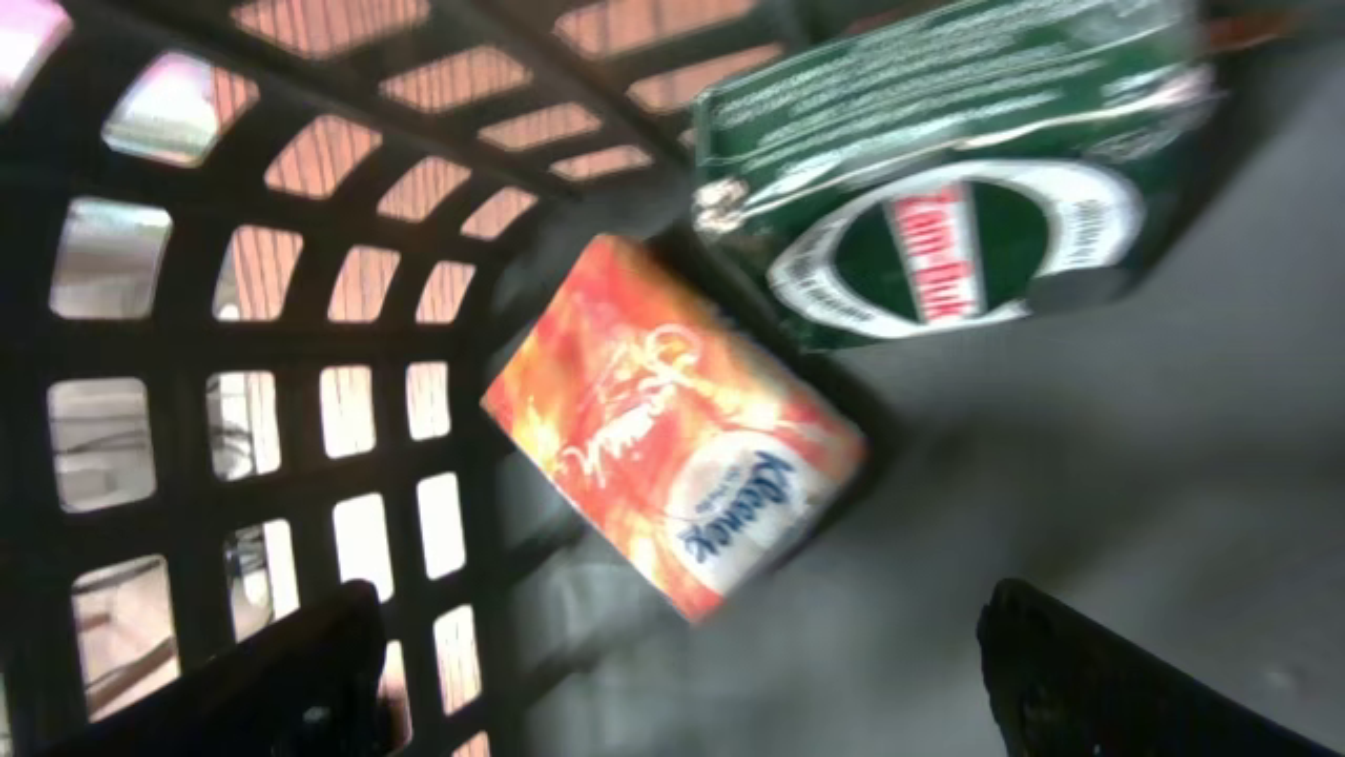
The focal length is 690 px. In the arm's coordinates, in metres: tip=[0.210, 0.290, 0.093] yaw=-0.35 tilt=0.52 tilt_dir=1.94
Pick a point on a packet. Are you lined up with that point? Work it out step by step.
Packet: at (698, 453)
Where the gripper would land: (753, 529)
Gap right in the picture ~ -0.012 m
Gap up in the picture ~ 0.015 m
Picture right, in the arm's axes = (cos(yaw), sin(yaw)) = (cos(-0.35), sin(-0.35)) = (0.939, -0.343)
Picture up, in the arm's axes = (-sin(yaw), cos(yaw)) = (0.343, 0.939)
Move = gap right * picture right + gap up * picture up = -0.012 * (0.939, -0.343) + 0.015 * (0.343, 0.939) = (-0.006, 0.018) m
New position = tip + move = (0.210, 0.290) + (-0.006, 0.018) = (0.204, 0.308) m
Distance to move = sqrt((-0.006)**2 + 0.018**2) = 0.019 m
Lined up (within 0.02 m)? 0.019 < 0.02, so yes
